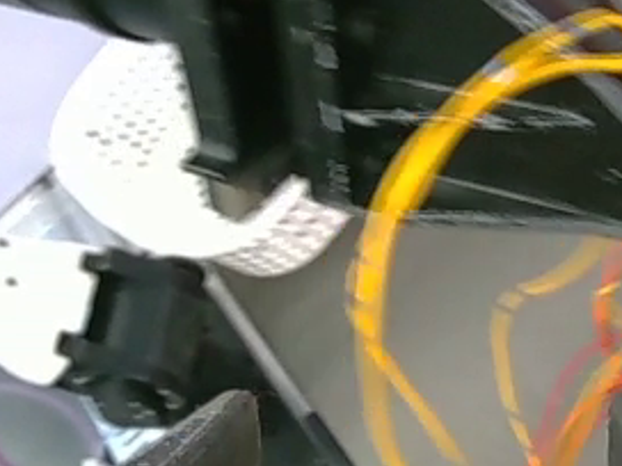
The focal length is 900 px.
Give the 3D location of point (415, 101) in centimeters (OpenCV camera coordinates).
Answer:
(2.1, -2.6, 17.7)

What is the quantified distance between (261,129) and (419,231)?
421 mm

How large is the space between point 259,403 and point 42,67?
1.126ft

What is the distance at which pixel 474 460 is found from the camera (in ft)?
1.641

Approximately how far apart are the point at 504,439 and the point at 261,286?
0.217 meters

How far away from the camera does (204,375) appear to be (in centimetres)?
55.2

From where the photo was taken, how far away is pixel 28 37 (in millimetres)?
737

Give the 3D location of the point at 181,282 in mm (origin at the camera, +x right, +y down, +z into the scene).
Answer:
(-68, 28, 507)

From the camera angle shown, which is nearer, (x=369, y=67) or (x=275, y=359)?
(x=369, y=67)

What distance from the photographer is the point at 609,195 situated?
0.169 meters

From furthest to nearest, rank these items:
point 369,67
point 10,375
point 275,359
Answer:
1. point 10,375
2. point 275,359
3. point 369,67

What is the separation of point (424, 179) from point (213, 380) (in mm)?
394

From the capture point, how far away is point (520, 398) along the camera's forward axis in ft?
1.655

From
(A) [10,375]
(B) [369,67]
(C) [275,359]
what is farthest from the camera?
(A) [10,375]

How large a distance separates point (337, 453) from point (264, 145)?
0.393 meters

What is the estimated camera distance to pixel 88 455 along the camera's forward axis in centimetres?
63.7

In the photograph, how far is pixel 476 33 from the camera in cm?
16.3

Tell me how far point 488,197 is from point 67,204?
640 mm

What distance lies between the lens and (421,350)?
1.811 ft

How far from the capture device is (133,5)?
192mm

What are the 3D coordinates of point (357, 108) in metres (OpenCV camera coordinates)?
(0.010, -0.024, 0.179)

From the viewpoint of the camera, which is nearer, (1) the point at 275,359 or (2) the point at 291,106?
(2) the point at 291,106
